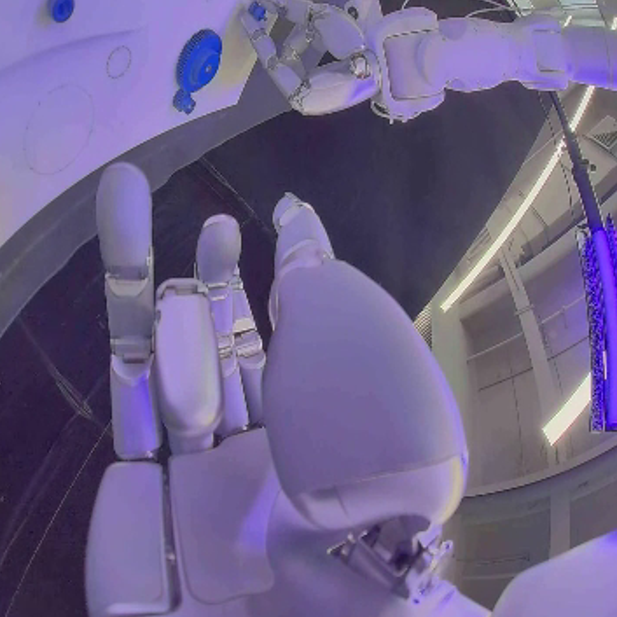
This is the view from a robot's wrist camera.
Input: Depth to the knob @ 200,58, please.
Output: The knob @ 200,58 sits about 6.7 in away.
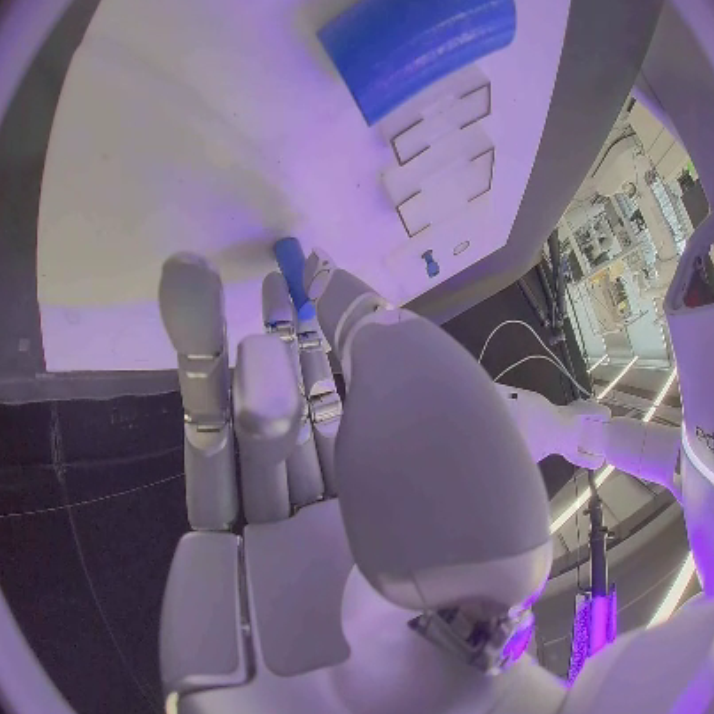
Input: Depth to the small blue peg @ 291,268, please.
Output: The small blue peg @ 291,268 sits about 5.1 in away.
